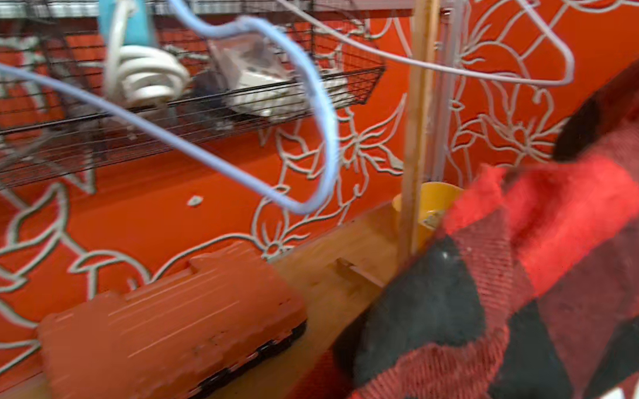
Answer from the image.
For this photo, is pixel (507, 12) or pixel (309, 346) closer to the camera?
pixel (309, 346)
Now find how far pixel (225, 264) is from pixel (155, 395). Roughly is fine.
8 inches
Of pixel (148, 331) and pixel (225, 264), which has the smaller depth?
pixel (148, 331)
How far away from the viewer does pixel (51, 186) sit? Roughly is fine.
20 inches
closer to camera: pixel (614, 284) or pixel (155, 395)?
pixel (614, 284)
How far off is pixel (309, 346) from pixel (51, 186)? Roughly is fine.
14 inches
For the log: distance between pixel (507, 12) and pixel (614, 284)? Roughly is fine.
31 inches
